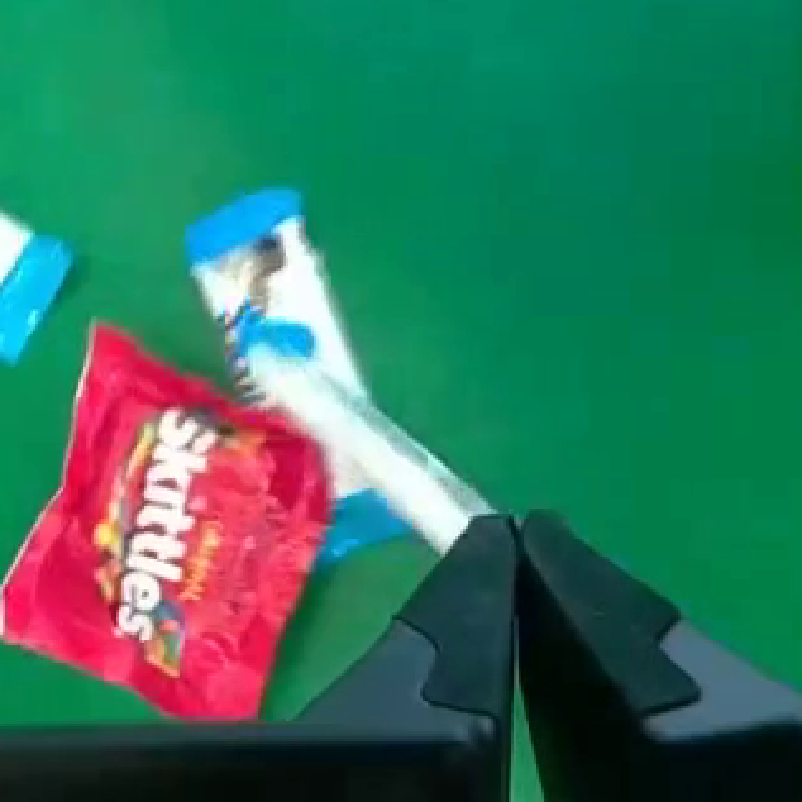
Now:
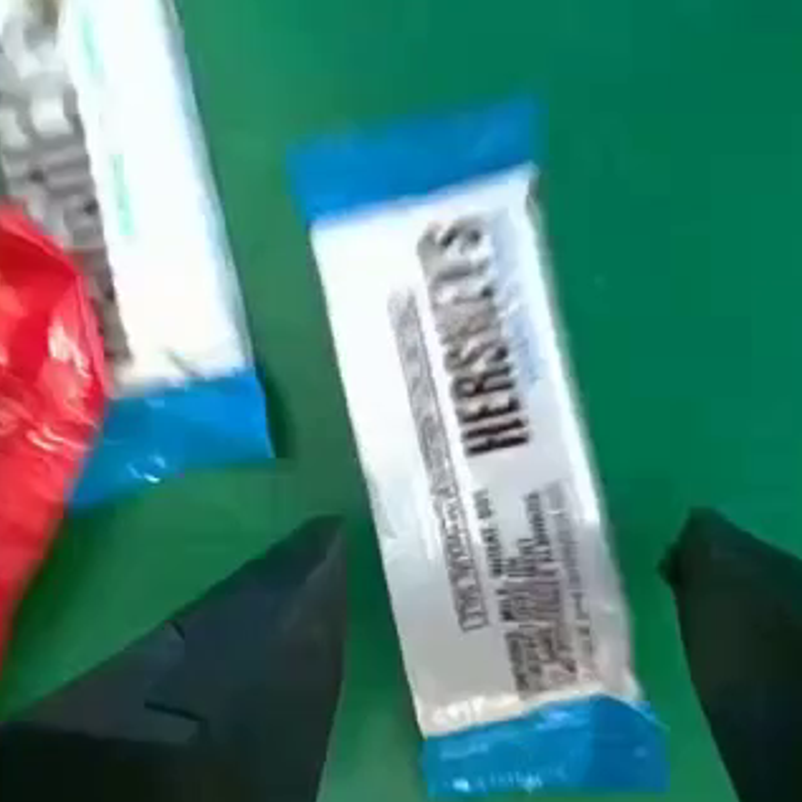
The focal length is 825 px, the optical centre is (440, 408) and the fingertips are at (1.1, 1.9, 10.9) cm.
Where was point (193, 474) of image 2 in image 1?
[376, 550]
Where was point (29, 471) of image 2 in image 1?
[288, 554]
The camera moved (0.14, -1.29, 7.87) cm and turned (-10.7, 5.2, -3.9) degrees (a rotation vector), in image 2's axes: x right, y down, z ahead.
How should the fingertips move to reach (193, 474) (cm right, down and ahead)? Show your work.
Same point in image 1: (376, 550)
Lens distortion: small
Without the rotation = (376, 550) rotated by (10.7, -5.2, 3.9) degrees = (297, 388)
Disparity in x = 297 − 193 = 104 px
Pixels from centre = 297 − 440 = -143 px
Depth = (focal length × move right − pixels from centre × move ahead) ÷ disparity = (825 × 0.14 − (-143) × 7.87) ÷ 104 = (115.5 − (-1125.41)) ÷ 104 = 1240.91 ÷ 104 = 11.9 cm
Right of the camera = (x − centre x) × depth ÷ focal length = (193 − 440) × 11.9 ÷ 825 = -3.6 cm
Down from the camera = (y − centre y) × depth ÷ focal length = (474 − 408) × 11.9 ÷ 825 = 1.0 cm
From the fingertips = (right, down, depth) − fingertips = (-3.6, 1.0, 11.9) − (1.1, 1.9, 10.9) = (-4.7, -0.9, 1.0) cm
Between the fingers? maybe
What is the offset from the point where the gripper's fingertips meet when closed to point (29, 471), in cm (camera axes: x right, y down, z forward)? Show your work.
Same point in image 1: (288, 554)
Lens distortion: small
Without the rotation = (288, 554) rotated by (10.7, -5.2, 3.9) degrees = (207, 387)
Disparity in x = 207 − 29 = 178 px
Pixels from centre = 207 − 440 = -233 px
Depth = (focal length × move right − pixels from centre × move ahead) ÷ disparity = (825 × 0.14 − (-233) × 7.87) ÷ 178 = (115.5 − (-1833.71)) ÷ 178 = 1949.21 ÷ 178 = 11.0 cm
Right of the camera = (x − centre x) × depth ÷ focal length = (29 − 440) × 11.0 ÷ 825 = -5.5 cm
Down from the camera = (y − centre y) × depth ÷ focal length = (471 − 408) × 11.0 ÷ 825 = 0.8 cm
From the fingertips = (right, down, depth) − fingertips = (-5.5, 0.8, 11.0) − (1.1, 1.9, 10.9) = (-6.6, -1.1, 0.1) cm
Between the fingers? no
